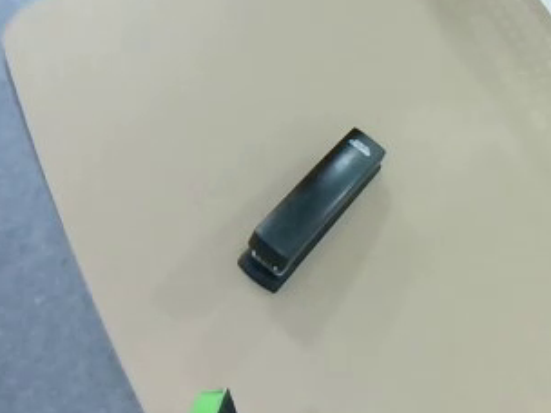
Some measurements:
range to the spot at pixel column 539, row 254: 452 mm.
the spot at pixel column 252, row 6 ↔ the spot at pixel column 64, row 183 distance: 201 mm.
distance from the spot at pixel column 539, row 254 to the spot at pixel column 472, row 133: 105 mm.
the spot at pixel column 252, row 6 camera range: 506 mm.
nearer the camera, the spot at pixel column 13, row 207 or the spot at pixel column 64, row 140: The spot at pixel column 64, row 140.
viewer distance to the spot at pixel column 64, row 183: 445 mm.
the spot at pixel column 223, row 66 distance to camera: 485 mm.
